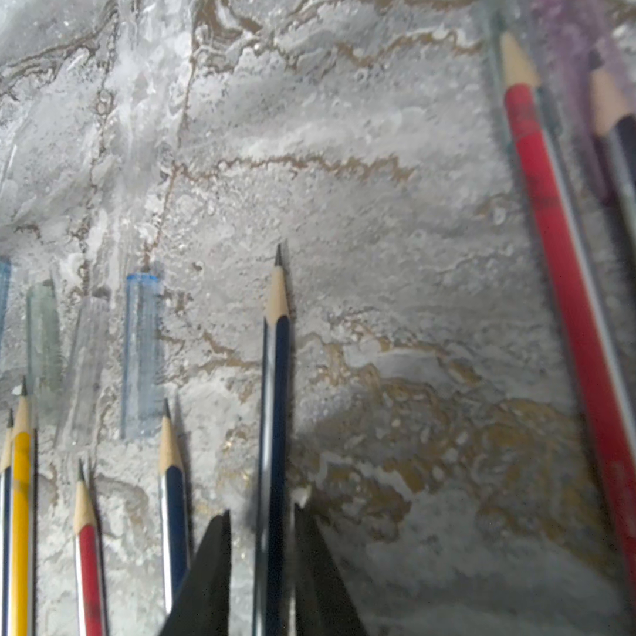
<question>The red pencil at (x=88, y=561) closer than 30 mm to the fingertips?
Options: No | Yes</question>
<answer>No</answer>
